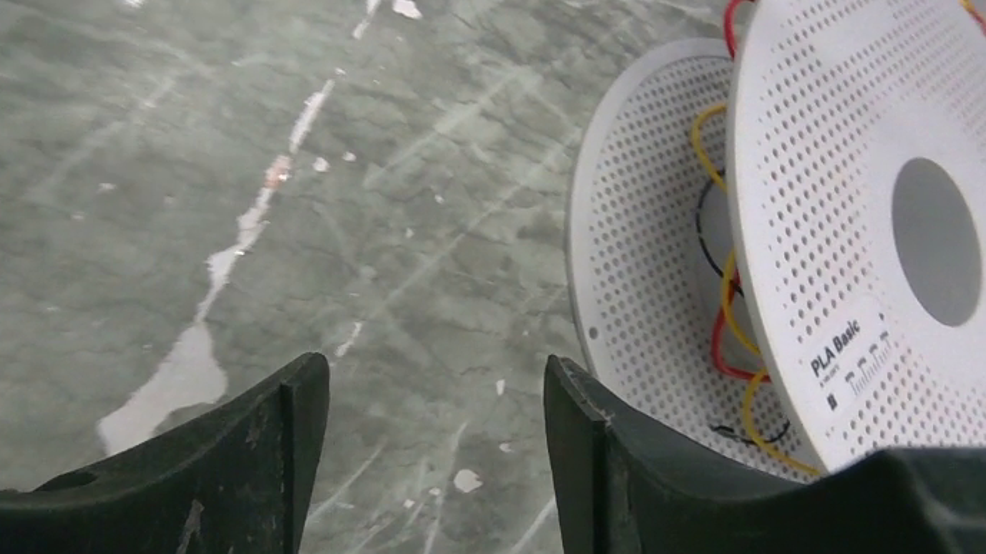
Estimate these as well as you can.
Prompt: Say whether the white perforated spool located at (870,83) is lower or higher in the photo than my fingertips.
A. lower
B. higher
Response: B.

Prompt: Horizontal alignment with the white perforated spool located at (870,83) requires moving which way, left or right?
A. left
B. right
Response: B.

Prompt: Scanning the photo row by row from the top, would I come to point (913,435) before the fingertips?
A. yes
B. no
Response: B.

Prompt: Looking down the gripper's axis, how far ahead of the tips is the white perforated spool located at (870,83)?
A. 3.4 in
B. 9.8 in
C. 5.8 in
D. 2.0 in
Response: A.

